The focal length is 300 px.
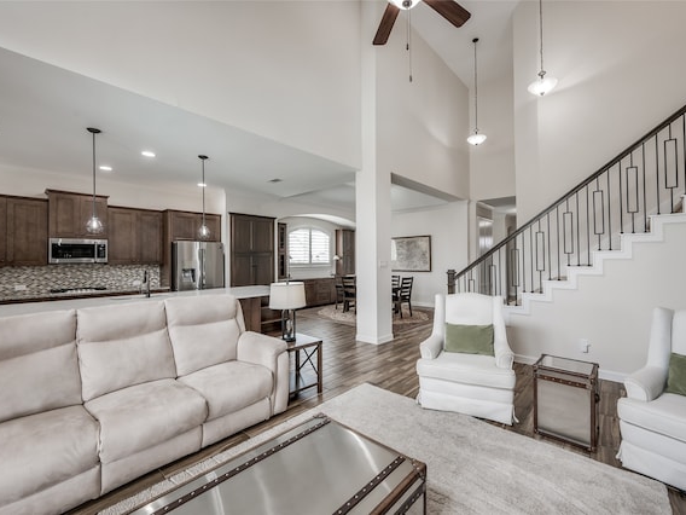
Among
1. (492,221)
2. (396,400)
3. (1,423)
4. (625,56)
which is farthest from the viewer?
(492,221)

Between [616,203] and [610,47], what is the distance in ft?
7.38

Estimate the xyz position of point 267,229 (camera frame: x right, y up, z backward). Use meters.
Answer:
(-1.89, 0.72, -7.69)

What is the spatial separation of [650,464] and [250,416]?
8.96 feet

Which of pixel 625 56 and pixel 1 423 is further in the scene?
pixel 625 56

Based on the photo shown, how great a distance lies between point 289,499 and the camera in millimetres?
1323

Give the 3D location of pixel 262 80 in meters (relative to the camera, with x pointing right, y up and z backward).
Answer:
(-0.98, 2.18, -3.74)

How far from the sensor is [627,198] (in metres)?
3.67

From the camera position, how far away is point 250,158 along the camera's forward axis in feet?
14.9

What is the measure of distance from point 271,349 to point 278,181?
399 centimetres

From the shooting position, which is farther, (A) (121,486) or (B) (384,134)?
(B) (384,134)

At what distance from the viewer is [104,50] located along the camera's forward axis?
8.58 ft

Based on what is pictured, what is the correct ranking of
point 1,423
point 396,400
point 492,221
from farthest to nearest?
point 492,221 > point 396,400 > point 1,423

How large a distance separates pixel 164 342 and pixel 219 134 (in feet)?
8.06

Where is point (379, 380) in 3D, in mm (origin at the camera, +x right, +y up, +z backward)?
(431, -1410, -3457)

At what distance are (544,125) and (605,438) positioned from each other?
4404 millimetres

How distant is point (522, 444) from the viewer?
7.16 ft

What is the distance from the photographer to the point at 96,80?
8.48ft

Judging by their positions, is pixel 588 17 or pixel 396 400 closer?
pixel 396 400

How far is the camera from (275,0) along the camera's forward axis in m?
3.86

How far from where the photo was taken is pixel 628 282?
317cm

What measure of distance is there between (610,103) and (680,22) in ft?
3.50

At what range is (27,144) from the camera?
4106 mm
